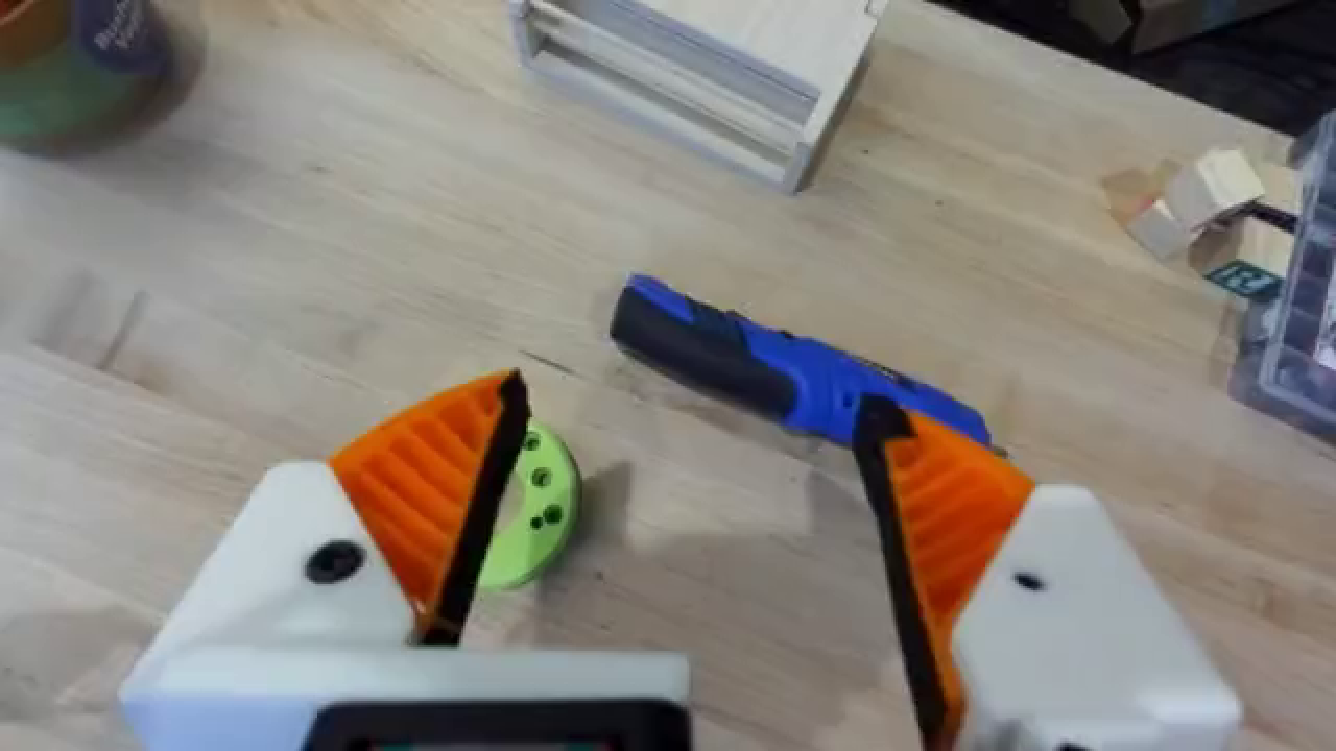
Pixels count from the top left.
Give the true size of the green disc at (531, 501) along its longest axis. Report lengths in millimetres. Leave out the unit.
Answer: 72
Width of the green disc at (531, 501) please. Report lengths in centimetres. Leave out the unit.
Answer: 3.1
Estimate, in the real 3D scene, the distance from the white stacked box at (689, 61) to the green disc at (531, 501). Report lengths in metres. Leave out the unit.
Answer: 0.258
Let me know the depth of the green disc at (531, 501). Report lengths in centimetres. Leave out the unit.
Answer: 37.2
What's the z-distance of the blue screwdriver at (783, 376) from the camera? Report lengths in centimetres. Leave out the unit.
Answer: 36.9
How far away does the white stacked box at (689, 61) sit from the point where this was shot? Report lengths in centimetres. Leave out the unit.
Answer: 43.2
